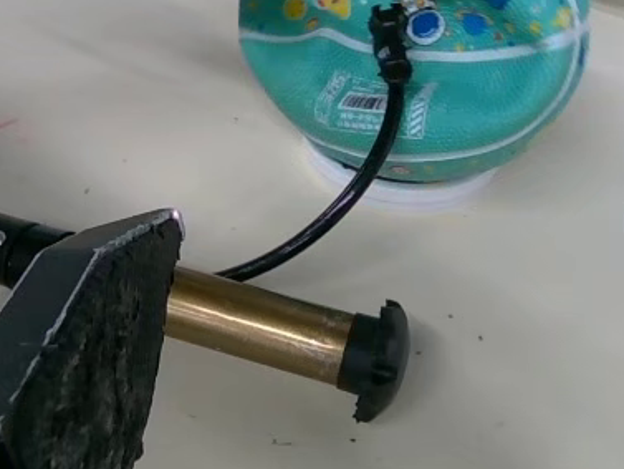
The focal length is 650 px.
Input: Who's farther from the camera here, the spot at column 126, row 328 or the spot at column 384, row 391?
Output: the spot at column 384, row 391
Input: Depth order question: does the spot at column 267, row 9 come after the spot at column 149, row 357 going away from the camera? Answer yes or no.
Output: yes
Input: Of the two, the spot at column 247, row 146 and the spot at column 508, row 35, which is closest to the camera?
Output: the spot at column 508, row 35
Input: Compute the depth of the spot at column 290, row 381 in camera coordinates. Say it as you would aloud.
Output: twenty-seven centimetres
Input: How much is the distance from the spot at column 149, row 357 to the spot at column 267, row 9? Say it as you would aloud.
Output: twenty-seven centimetres
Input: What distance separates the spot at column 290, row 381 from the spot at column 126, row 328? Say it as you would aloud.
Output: twenty centimetres
